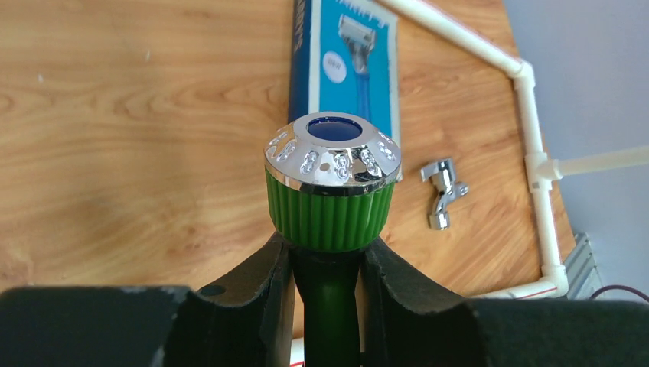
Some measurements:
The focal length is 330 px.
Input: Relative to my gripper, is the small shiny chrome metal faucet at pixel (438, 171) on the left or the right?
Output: right
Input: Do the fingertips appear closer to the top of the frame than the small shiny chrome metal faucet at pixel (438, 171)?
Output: no
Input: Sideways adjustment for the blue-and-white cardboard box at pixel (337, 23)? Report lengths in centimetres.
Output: 0.7 right
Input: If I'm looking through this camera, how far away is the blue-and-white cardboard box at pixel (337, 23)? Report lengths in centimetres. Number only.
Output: 31.3
